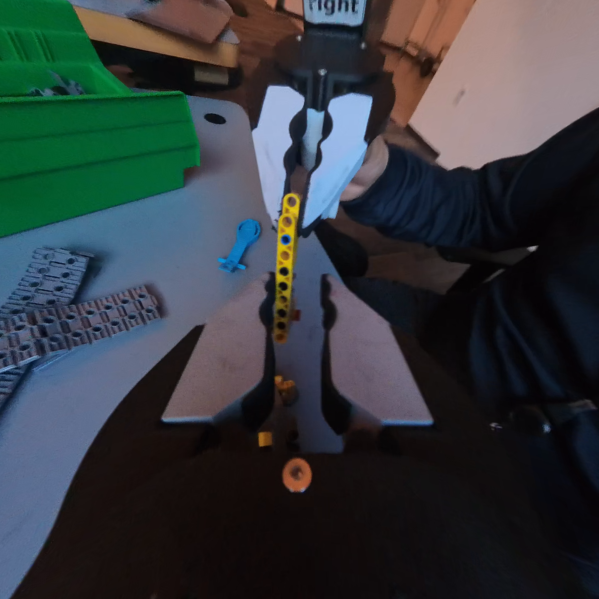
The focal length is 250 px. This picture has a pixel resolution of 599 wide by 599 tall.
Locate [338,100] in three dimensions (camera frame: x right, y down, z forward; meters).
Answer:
(0.023, -0.119, 0.151)

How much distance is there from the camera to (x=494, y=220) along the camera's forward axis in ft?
1.094

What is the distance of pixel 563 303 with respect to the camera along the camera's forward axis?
24.0cm

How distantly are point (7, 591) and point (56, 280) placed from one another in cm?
17.9

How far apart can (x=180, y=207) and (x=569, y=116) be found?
258.6cm

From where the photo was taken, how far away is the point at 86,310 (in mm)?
191

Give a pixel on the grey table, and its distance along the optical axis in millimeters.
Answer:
(155,233), 259 millimeters

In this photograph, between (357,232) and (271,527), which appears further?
(357,232)

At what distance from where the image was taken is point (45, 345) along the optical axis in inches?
6.57

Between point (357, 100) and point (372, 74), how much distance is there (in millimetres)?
23

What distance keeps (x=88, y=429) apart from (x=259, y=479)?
176mm

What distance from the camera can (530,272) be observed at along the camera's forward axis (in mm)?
282

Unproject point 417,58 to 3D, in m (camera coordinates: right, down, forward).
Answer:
(1.846, -3.762, 3.928)

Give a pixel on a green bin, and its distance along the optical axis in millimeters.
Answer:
[90, 146], 209 millimeters

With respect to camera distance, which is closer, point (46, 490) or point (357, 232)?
point (46, 490)

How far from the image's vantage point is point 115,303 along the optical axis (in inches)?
7.95

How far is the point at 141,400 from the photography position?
0.222ft

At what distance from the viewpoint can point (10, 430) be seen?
0.495ft

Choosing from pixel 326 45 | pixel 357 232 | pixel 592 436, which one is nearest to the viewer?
pixel 326 45
